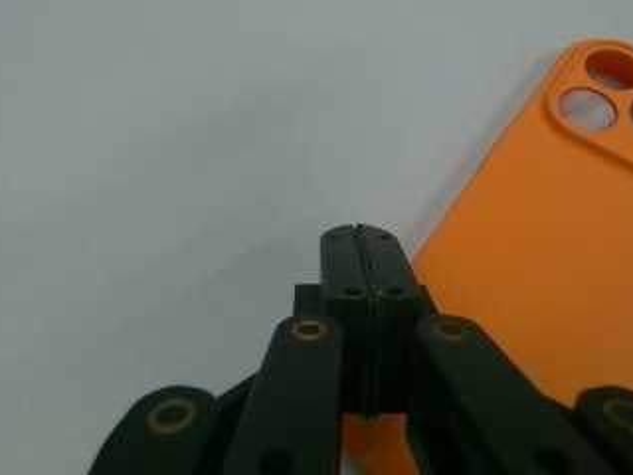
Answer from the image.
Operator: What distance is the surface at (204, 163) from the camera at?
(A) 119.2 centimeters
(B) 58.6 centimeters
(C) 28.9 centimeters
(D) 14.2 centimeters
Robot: (D)
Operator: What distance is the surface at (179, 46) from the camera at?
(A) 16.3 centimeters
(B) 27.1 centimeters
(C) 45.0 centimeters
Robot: (A)
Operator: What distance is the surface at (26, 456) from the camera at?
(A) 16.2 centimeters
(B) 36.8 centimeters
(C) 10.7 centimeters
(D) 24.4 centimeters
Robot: (C)
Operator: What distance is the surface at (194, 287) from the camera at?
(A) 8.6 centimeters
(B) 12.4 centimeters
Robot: (B)
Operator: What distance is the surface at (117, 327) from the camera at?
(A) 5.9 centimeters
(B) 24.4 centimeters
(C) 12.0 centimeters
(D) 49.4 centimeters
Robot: (C)
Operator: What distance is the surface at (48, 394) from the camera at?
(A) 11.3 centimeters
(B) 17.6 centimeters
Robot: (A)
